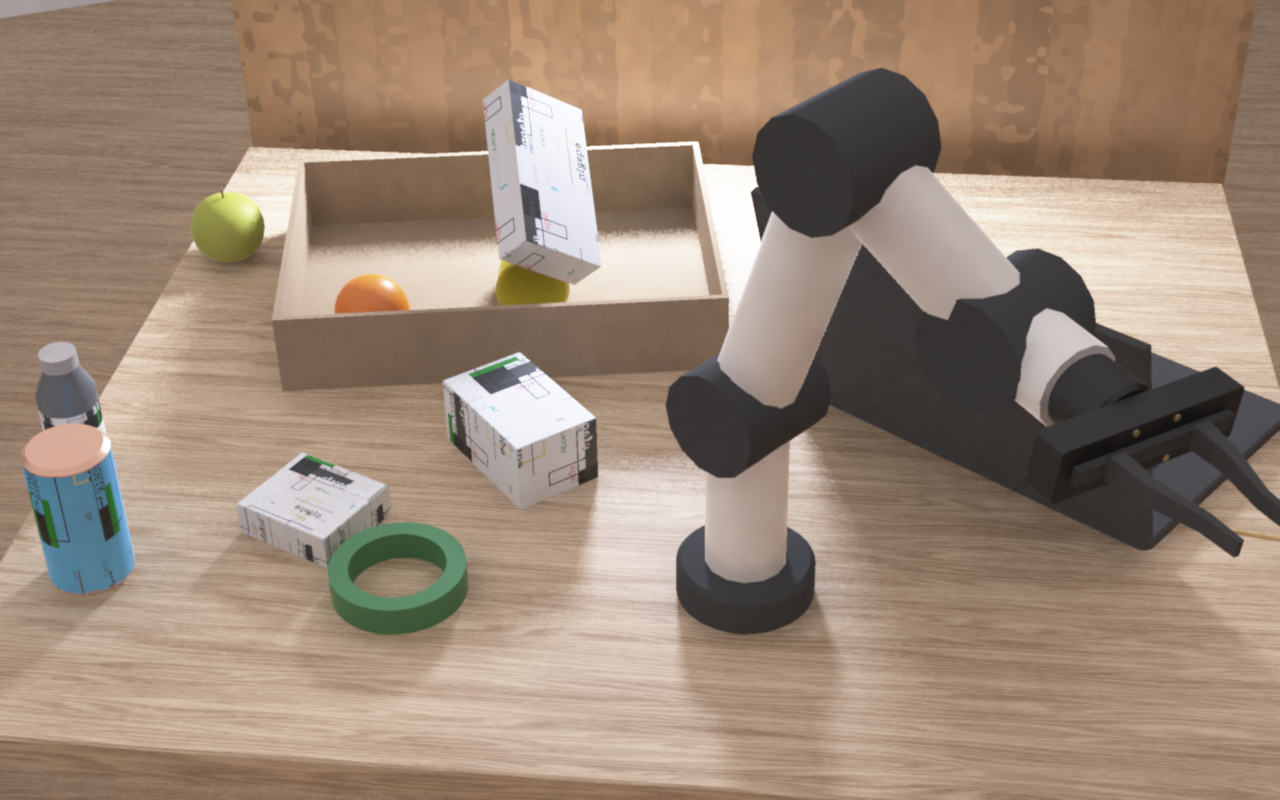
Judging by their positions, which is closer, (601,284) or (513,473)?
(513,473)

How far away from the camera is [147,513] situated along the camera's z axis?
1.58 meters

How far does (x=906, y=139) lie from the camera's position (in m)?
1.19

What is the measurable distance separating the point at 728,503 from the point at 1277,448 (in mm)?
525

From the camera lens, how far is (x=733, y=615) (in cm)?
143.5

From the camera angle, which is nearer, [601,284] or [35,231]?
[601,284]

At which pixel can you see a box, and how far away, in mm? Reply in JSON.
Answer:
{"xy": [541, 183], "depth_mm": 1749}

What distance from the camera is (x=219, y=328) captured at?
181.4 cm

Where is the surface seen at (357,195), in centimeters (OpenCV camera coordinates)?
(-28.5, -20.6, 195.0)

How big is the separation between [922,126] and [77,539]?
71.1 cm

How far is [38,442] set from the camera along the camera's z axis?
4.782 ft

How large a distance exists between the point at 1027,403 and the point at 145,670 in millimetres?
674

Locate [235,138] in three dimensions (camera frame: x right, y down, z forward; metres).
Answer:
(-0.866, -0.560, 4.137)

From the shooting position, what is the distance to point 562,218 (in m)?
1.75

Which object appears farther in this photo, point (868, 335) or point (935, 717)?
point (868, 335)

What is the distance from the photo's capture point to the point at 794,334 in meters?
1.29

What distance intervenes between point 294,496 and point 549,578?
0.22 m

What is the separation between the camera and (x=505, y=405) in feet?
5.23
